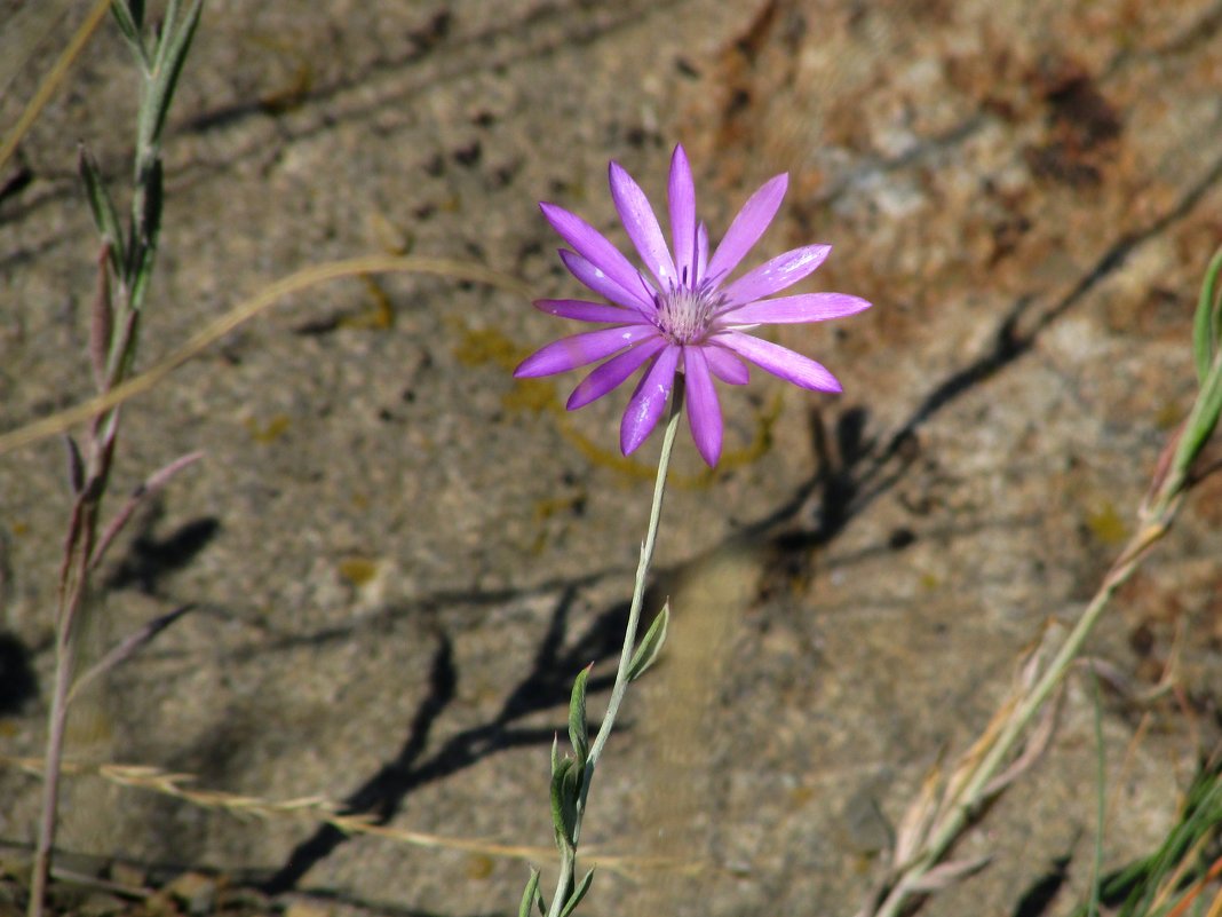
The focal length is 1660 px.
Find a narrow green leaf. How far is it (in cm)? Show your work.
Position in the image: (102, 208)
Edges: (81, 144), (121, 275)
Apparent size = √((121 − 81)² + (275 − 144)²) = 137 px
Physical size ≈ 1.8 cm
Distance = focal length × physical size ÷ apparent size = 1660 × 1.8 ÷ 137 = 21.8 cm
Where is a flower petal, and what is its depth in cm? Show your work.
Position in the image: (793, 309)
Edges: (717, 317), (869, 303)
Apparent size = √((869 − 717)² + (317 − 303)²) = 153 px
Physical size ≈ 1.9 cm
Distance = focal length × physical size ÷ apparent size = 1660 × 1.9 ÷ 153 = 20.6 cm
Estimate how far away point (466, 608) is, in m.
0.294
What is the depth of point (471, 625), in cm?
29.3
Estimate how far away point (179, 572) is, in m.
0.283
